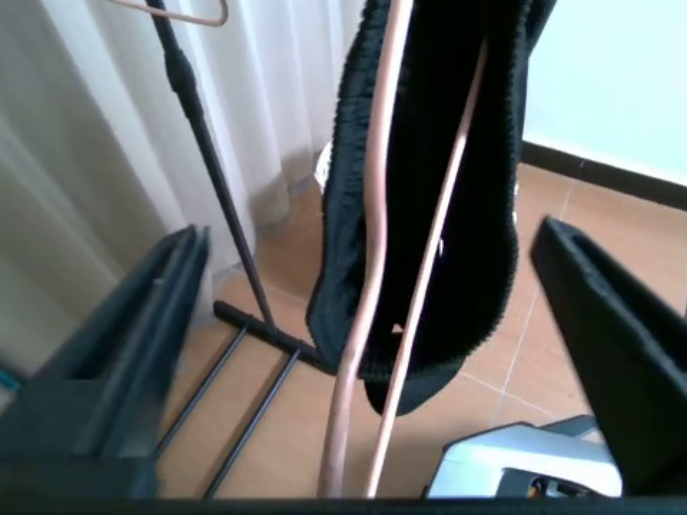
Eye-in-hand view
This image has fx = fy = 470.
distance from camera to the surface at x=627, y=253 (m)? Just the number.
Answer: 1.316
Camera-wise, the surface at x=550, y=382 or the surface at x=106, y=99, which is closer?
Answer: surface at x=106, y=99
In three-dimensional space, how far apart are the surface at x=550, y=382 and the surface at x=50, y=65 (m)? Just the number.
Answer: 1.190
